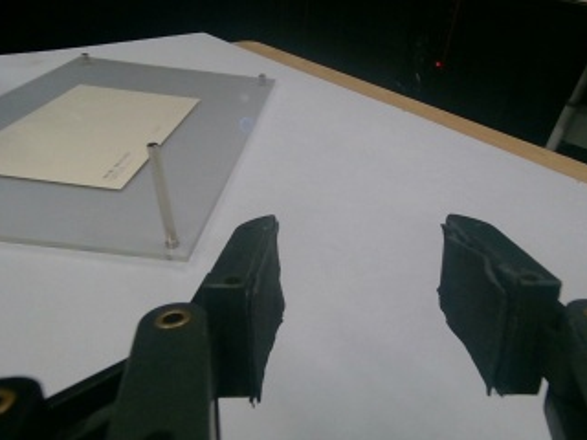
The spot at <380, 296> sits 232 mm from the camera.
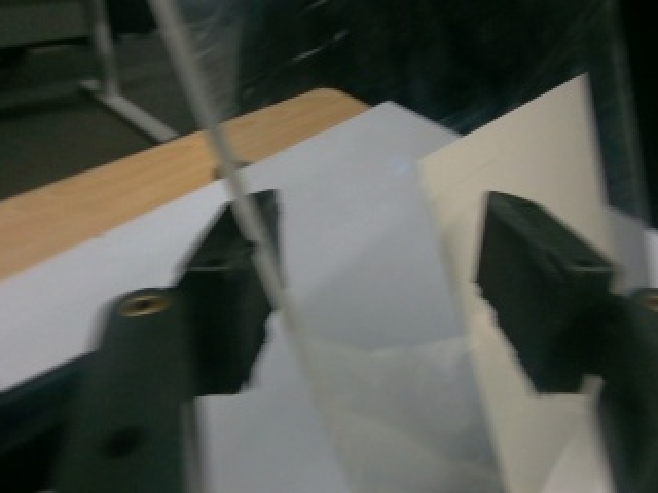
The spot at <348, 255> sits 360 mm from the camera.
